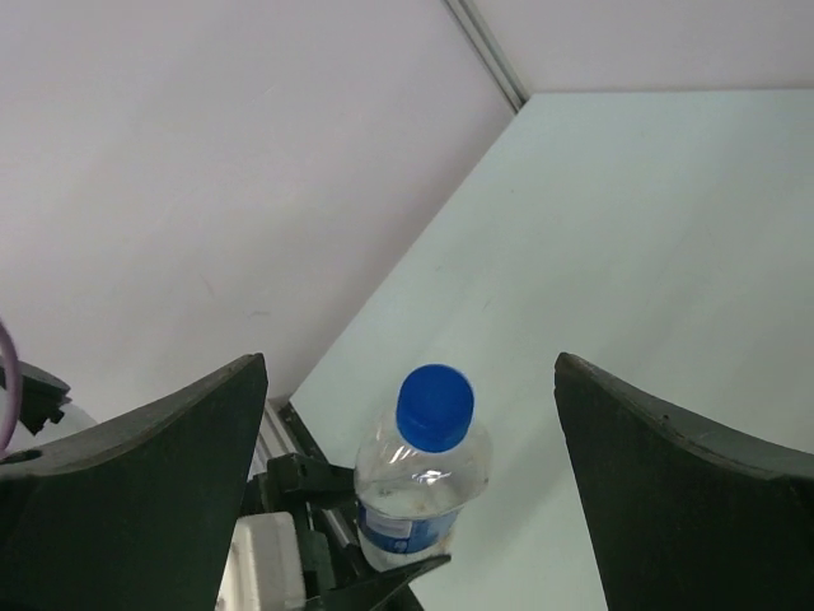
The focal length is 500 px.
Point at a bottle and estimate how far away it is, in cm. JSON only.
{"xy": [416, 476], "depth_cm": 23.2}
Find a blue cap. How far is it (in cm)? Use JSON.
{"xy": [436, 397], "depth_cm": 19.6}
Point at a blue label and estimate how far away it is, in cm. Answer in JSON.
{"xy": [394, 535], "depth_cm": 28.5}
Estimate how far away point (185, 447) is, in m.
0.098
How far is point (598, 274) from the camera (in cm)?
59.6
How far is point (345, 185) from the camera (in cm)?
84.9
